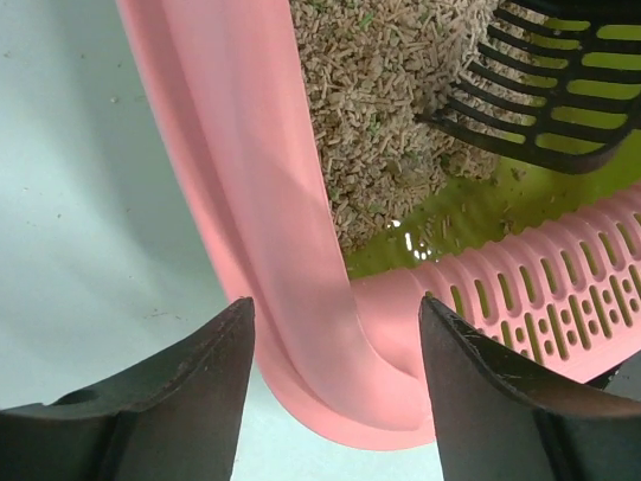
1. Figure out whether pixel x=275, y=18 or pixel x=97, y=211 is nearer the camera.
pixel x=275, y=18
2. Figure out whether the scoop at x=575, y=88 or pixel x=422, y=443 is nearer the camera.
pixel x=422, y=443
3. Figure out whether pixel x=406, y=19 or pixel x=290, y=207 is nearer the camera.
pixel x=290, y=207
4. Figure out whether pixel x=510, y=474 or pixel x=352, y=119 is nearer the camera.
pixel x=510, y=474
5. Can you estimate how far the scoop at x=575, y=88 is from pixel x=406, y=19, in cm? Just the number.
9.1
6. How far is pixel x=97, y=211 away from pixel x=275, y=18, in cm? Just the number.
15.7
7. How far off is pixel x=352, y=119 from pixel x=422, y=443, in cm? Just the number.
15.5
